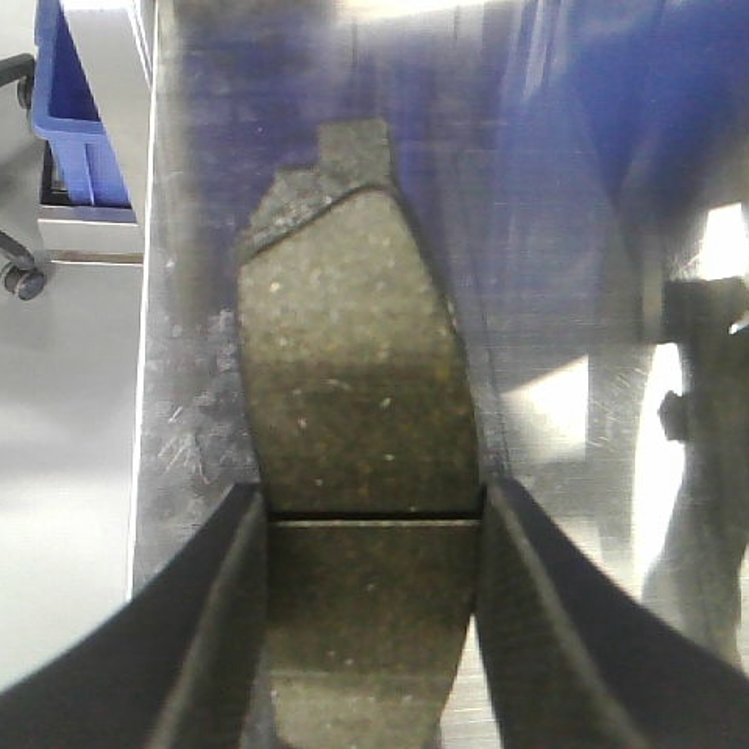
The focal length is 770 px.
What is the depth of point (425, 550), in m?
0.116
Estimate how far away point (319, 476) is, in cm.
11.2
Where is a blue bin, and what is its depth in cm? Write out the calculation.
Pixel: (63, 110)
Edges: (36, 37), (97, 204)
Size in the image = sqrt((97 - 36)**2 + (204 - 37)**2) = 178 px
Real size ~ 20.7 cm
Distance from the camera = focal length * real size / size in the image = 770 * 20.7 / 178 = 89.5 cm
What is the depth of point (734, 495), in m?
0.408
